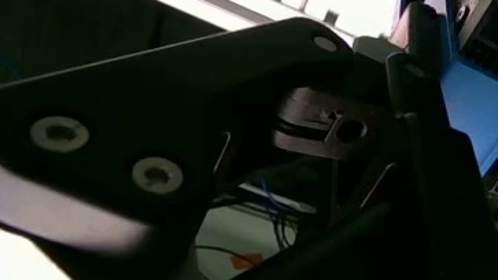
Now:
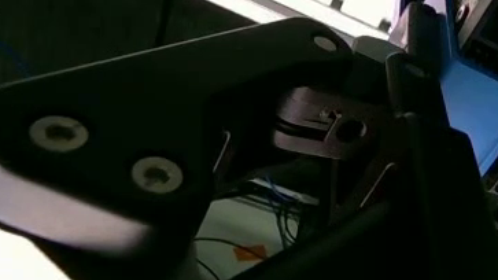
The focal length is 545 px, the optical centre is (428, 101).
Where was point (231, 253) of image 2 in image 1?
[227, 261]
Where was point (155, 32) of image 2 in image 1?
[149, 38]
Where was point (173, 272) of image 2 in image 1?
on the gripper
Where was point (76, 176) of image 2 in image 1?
on the gripper
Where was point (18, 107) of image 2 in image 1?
on the gripper
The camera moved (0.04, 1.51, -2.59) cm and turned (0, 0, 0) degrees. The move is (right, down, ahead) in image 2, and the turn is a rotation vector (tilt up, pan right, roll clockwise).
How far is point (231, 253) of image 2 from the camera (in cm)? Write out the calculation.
Match in image 1: (227, 261)
Lens distortion: small
Without the rotation = (227, 261) rotated by (0, 0, 0) degrees = (227, 261)
Disparity in y = 261 - 253 = 8 px, too small to triangulate
Estimated depth ~ 146.7 cm
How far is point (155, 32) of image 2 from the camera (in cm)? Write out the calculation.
Match in image 1: (149, 38)
Lens distortion: small
Without the rotation = (149, 38) rotated by (0, 0, 0) degrees = (149, 38)
Disparity in x = 149 - 155 = -6 px, too small to triangulate
Estimated depth ~ 132.3 cm
